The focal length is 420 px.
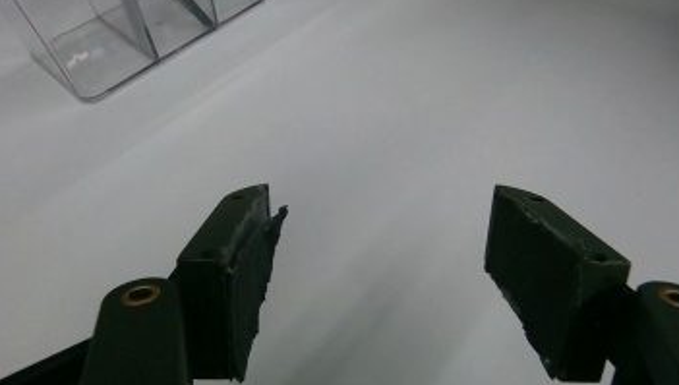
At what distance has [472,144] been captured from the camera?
0.214 m

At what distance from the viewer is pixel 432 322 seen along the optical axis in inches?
6.54

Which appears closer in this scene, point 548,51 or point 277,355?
point 277,355

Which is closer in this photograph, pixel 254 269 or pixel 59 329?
pixel 254 269

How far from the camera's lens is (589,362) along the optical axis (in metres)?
0.073

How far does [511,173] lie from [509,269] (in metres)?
0.128

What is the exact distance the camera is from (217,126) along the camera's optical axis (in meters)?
0.212

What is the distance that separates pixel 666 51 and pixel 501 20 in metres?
0.105

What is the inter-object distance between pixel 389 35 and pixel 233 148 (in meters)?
0.121

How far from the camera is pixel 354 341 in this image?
0.161m

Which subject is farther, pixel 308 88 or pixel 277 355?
pixel 308 88

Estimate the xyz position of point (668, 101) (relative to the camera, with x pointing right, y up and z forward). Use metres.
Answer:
(0.190, 0.053, 0.238)

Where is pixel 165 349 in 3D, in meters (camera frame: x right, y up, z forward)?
(-0.024, -0.021, 0.057)

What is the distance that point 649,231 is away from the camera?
192 mm

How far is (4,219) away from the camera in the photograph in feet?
0.590

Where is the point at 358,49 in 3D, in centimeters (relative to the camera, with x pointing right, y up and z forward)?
(1.1, 8.4, 24.7)

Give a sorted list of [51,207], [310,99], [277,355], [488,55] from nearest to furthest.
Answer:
[277,355] → [51,207] → [310,99] → [488,55]

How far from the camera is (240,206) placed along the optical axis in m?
0.089

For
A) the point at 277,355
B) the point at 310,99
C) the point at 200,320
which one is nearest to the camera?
the point at 200,320

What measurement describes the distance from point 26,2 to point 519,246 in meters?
0.201

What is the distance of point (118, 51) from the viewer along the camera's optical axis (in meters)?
0.210

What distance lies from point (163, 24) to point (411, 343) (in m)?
0.198

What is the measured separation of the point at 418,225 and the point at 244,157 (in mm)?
88
